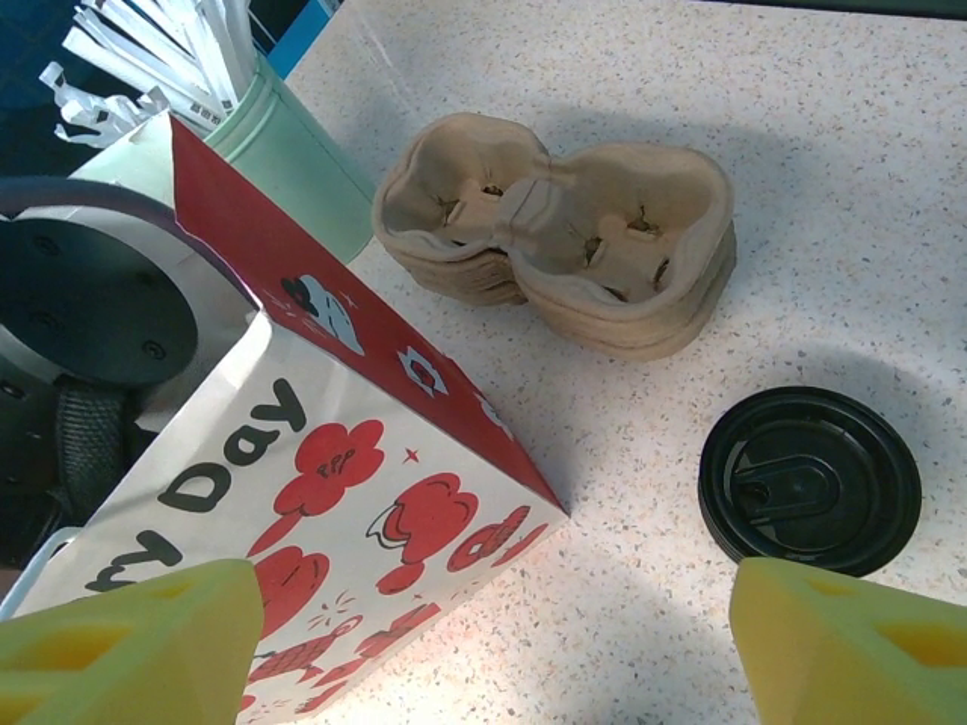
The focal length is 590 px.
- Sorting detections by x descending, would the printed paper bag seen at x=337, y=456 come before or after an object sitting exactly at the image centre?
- after
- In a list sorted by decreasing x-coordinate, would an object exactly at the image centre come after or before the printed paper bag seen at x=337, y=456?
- before
